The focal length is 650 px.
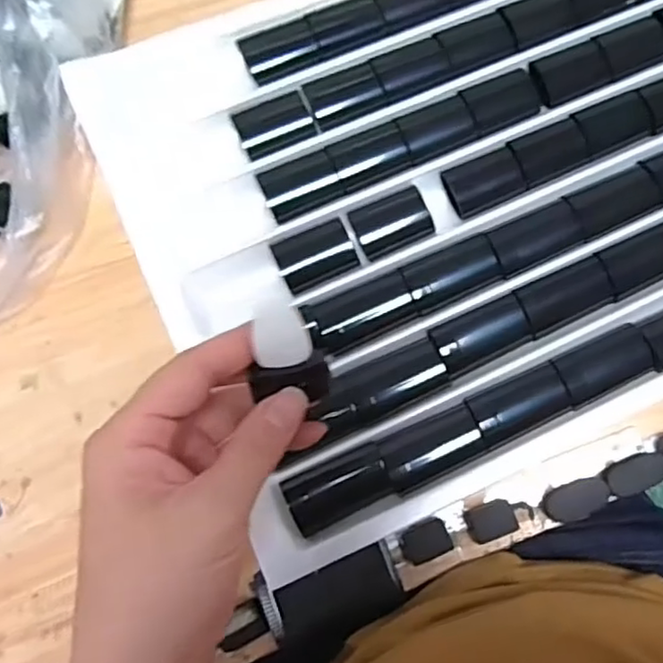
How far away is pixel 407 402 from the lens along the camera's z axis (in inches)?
15.09

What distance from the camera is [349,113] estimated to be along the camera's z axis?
421mm

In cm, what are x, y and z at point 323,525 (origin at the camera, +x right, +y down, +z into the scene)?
(-0.2, 10.9, 37.3)

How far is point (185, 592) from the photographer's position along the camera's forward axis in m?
0.244

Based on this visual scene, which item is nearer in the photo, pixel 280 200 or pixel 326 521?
pixel 326 521

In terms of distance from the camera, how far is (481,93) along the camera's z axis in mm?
409

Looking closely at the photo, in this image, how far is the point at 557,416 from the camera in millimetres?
372

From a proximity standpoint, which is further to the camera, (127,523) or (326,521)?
(326,521)

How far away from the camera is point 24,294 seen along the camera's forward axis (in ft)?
1.402

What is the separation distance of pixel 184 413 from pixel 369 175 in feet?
0.684

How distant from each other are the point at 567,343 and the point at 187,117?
26.9 cm

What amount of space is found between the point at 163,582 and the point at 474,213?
274 millimetres

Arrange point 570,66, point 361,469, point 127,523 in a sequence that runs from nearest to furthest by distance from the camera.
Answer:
1. point 127,523
2. point 361,469
3. point 570,66

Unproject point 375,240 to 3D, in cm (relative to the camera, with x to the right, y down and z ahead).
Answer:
(3.0, -5.6, 40.6)

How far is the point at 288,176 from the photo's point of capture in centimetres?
41.6

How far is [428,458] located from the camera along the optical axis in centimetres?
37.1

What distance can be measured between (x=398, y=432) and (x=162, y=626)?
173 mm

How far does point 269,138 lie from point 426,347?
0.542ft

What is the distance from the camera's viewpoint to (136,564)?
9.58 inches

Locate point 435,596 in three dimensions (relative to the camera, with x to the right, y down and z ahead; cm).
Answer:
(6.0, 14.8, 36.1)

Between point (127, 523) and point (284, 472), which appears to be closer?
point (127, 523)

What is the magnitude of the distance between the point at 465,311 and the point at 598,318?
0.083 metres

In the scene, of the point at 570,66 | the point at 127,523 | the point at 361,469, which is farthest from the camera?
the point at 570,66
